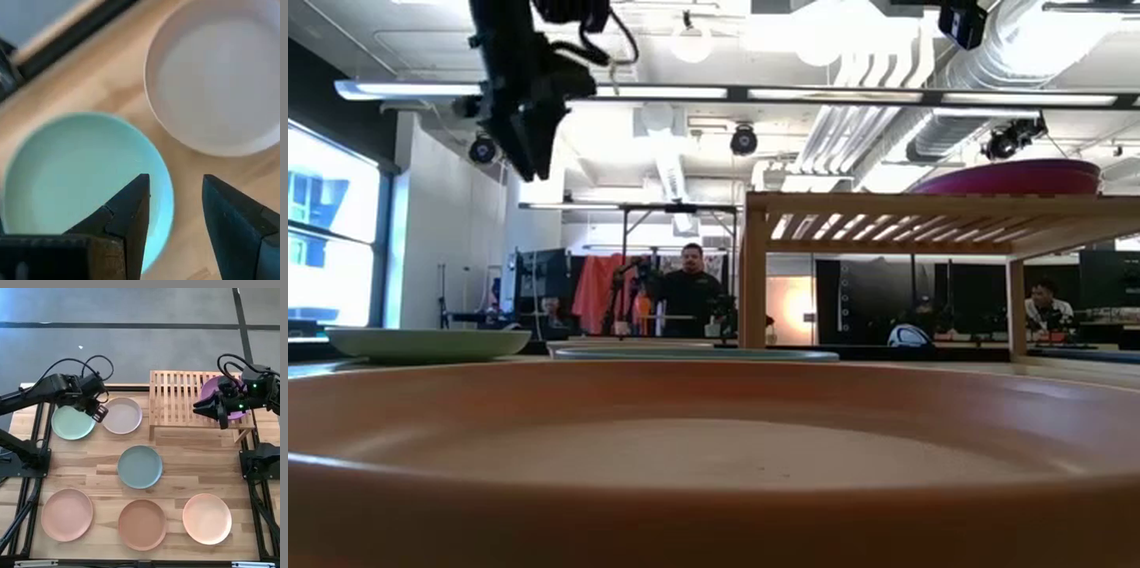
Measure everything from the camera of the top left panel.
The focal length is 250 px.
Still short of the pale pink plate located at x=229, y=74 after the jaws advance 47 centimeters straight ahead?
no
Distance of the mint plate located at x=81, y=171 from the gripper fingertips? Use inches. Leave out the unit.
8.8
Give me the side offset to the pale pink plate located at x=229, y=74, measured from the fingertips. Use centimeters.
7.4 to the right
